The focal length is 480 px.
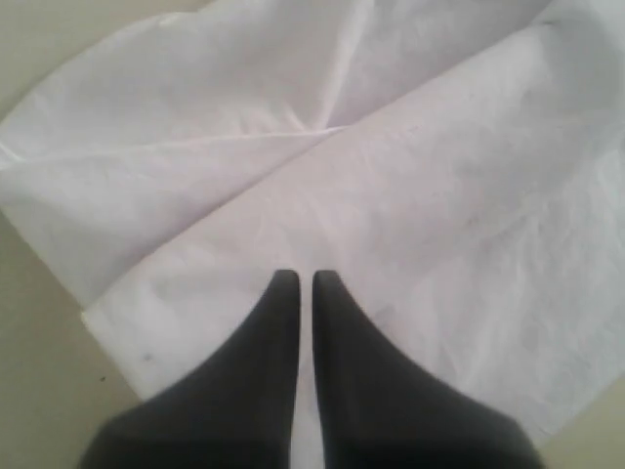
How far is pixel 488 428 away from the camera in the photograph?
62 millimetres

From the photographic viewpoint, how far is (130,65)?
0.588ft

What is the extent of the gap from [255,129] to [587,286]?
0.20 m

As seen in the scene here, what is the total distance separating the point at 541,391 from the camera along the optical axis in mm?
259

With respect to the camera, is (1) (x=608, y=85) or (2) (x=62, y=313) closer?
(2) (x=62, y=313)

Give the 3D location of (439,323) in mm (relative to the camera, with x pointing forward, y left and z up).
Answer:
(234, -63, -54)

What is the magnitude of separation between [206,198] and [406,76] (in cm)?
10.4

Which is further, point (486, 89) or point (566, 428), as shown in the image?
point (566, 428)

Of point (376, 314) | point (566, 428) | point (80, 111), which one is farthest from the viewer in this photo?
point (566, 428)

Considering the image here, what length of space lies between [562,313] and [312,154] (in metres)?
0.16

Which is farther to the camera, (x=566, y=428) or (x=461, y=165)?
(x=566, y=428)

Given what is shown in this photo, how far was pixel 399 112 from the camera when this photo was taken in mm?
215

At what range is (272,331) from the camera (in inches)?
3.84

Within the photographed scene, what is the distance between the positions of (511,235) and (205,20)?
0.17 meters

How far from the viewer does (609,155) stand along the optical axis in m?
0.25

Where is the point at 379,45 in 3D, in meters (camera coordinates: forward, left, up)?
(0.210, -0.030, 0.073)

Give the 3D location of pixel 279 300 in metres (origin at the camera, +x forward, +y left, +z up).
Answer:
(0.113, 0.007, -0.021)

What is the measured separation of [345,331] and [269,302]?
26mm

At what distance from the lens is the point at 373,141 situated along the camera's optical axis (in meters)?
0.21

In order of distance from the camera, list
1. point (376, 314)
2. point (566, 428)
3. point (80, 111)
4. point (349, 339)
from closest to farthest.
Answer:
point (349, 339), point (80, 111), point (376, 314), point (566, 428)

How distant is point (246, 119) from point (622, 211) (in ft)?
0.68

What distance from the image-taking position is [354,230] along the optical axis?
0.21 metres

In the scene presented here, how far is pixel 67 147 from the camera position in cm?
17.7
